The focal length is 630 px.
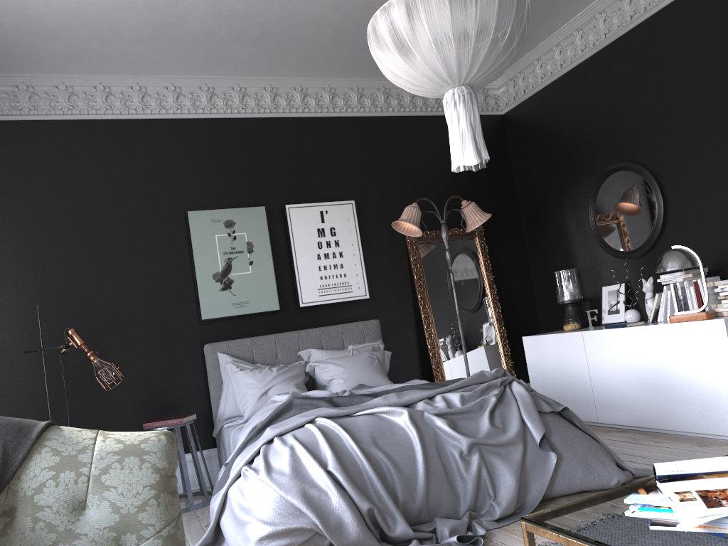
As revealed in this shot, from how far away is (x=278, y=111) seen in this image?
653cm

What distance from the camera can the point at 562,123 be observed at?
668 centimetres

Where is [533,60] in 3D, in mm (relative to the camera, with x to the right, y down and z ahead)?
(1845, -2446, 6859)

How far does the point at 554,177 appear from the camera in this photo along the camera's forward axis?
6.89 meters

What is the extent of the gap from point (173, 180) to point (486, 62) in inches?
158

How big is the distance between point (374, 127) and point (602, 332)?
3.24 m

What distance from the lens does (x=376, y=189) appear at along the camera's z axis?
22.5ft

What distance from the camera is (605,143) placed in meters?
6.15

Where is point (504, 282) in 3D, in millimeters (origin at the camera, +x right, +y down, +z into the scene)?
(1626, -35, 7301)

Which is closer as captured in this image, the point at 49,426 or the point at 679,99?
the point at 49,426

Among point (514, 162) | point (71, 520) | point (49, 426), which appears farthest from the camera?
point (514, 162)

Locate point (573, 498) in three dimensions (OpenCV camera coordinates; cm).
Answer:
(125, 128, 377)

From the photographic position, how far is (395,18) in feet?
9.08

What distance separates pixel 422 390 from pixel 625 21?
3.96 metres

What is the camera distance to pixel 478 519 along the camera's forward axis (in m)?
3.51

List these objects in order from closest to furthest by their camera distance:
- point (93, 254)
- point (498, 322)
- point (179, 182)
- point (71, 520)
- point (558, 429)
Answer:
point (71, 520) → point (558, 429) → point (93, 254) → point (179, 182) → point (498, 322)

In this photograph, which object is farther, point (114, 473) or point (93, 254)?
point (93, 254)

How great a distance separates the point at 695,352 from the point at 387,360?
2663 millimetres

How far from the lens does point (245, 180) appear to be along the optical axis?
634cm

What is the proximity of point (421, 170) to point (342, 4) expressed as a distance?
7.44 ft

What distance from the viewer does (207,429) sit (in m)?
5.90

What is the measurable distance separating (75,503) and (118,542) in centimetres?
17

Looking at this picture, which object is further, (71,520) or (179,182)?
(179,182)
